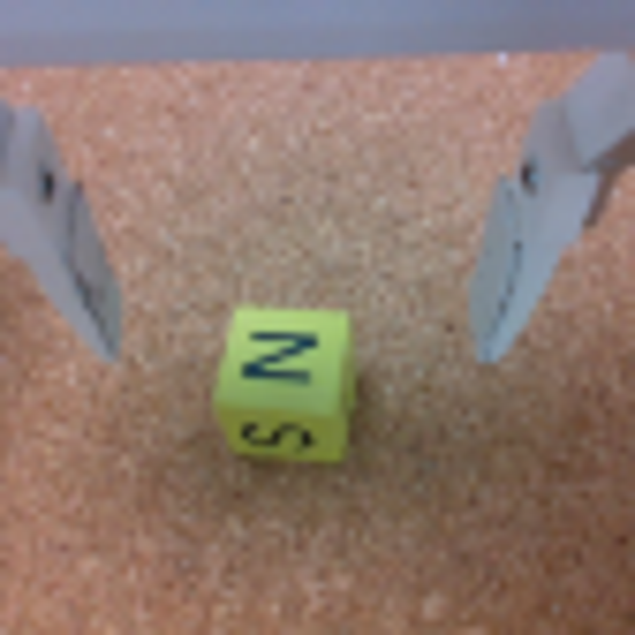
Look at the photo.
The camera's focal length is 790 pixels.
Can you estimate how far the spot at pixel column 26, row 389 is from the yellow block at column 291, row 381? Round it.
0.10 m
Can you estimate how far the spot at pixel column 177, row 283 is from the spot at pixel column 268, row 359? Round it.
0.08 m
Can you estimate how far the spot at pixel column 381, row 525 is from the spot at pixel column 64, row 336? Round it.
0.13 m
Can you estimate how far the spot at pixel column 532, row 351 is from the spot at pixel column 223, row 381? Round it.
0.10 m
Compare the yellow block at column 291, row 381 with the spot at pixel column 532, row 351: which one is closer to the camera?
The yellow block at column 291, row 381
